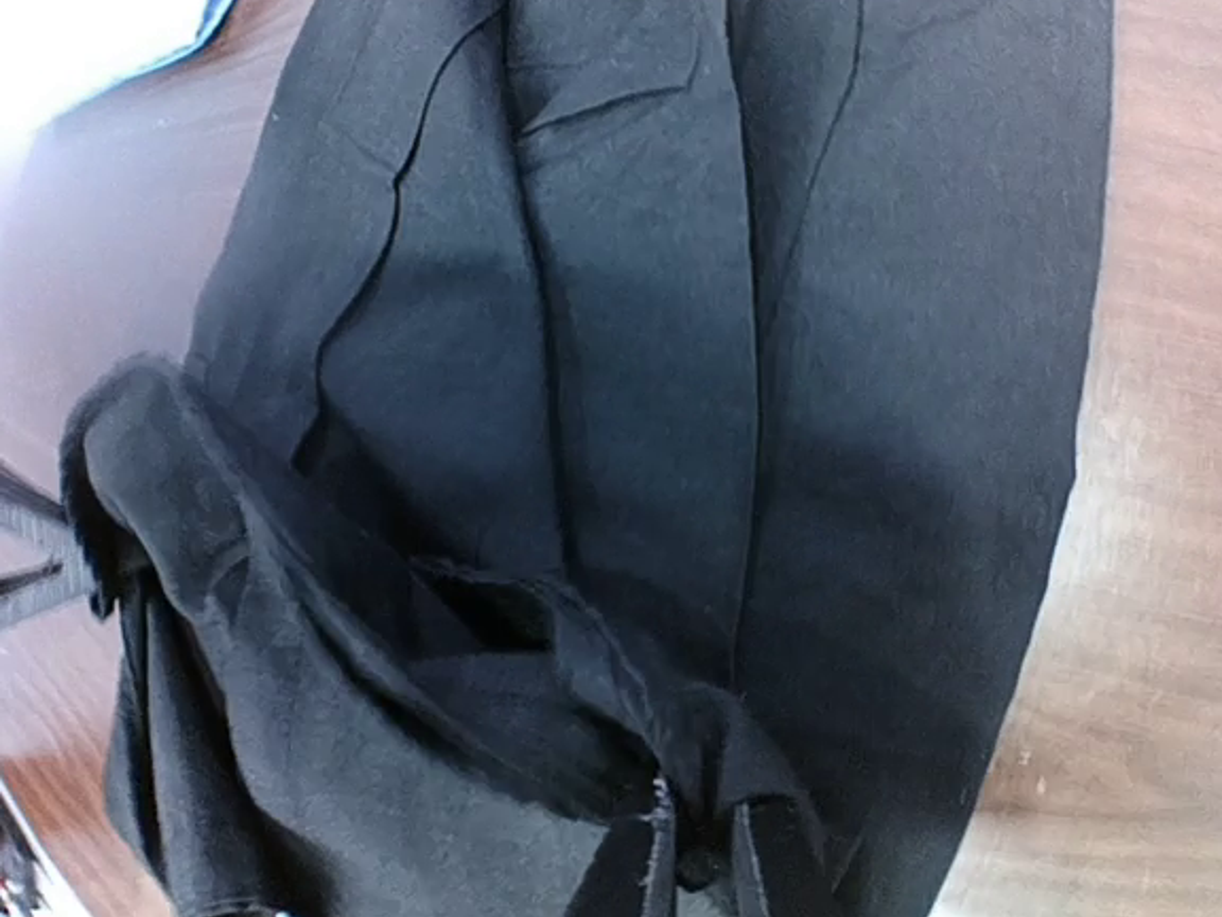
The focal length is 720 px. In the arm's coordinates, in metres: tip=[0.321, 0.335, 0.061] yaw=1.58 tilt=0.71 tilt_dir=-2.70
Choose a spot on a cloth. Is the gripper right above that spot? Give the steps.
Cloth: pixel (643, 330)
Where the gripper would land: (769, 732)
Gap right in the picture ≈ -0.021 m
Gap up in the picture ≈ 0.079 m
Picture right, in the arm's axes = (cos(yaw), sin(yaw)) = (cos(1.58), sin(1.58)) = (-0.009, 1.000)
Picture up, in the arm's axes = (-sin(yaw), cos(yaw)) = (-1.000, -0.009)
Move = gap right * picture right + gap up * picture up = -0.021 * (-0.009, 1.000) + 0.079 * (-1.000, -0.009) = (-0.079, -0.022) m
New position = tip + move = (0.321, 0.335) + (-0.079, -0.022) = (0.242, 0.313) m
Distance to move = sqrt((-0.079)^2 + (-0.022)^2) = 0.082 m
Lined up (within 0.02 m)? 0.082 >= 0.02, so no
